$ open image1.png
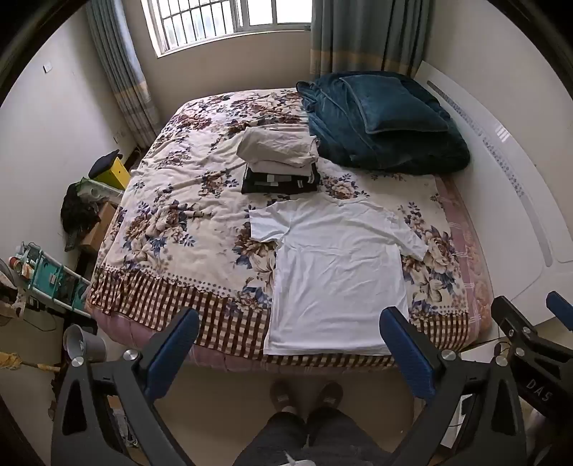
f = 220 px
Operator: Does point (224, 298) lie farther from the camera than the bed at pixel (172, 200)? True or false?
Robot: false
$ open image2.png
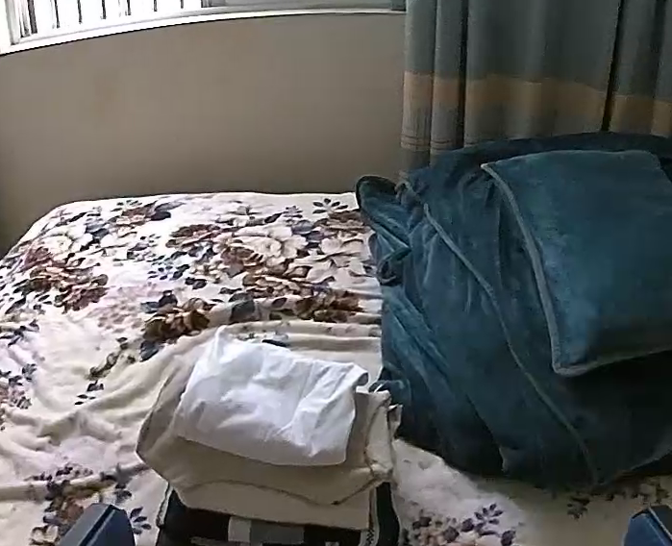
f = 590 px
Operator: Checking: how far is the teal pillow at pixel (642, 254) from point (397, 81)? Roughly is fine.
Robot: 103 cm
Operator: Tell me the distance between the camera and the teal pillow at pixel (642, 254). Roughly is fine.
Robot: 74 cm
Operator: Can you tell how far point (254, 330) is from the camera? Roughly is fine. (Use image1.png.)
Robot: 57 cm
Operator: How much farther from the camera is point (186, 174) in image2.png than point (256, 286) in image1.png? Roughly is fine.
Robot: 116 cm
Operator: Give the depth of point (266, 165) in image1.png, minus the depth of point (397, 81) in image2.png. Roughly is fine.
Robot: -85 cm
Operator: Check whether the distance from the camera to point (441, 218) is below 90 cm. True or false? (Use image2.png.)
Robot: false
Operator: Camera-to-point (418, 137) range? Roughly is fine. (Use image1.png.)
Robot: 71 cm
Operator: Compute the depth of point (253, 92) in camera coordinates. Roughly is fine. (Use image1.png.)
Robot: 123 cm
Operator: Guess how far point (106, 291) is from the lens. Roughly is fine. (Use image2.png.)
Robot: 118 cm
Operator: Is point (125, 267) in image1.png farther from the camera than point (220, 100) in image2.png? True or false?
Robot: false
